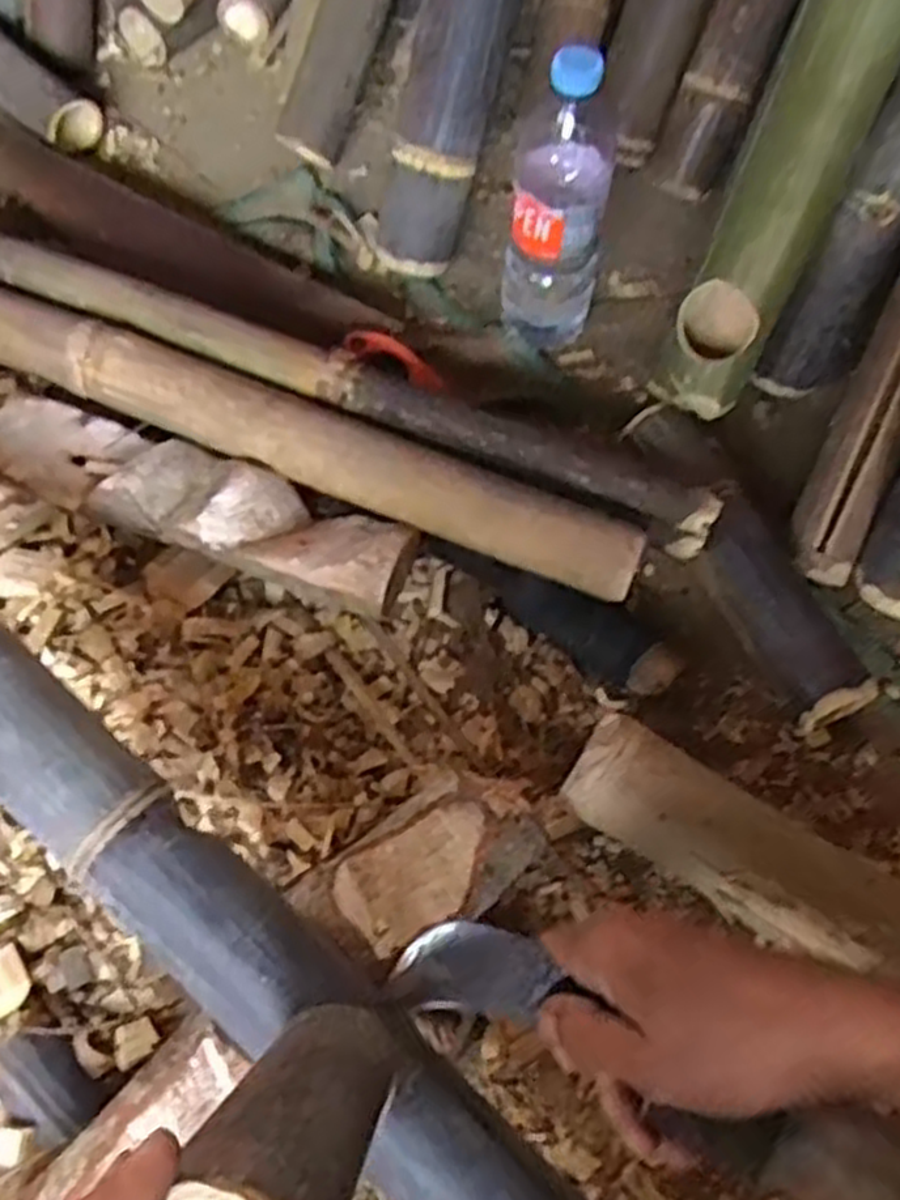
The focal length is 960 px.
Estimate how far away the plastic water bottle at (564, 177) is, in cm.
70.7
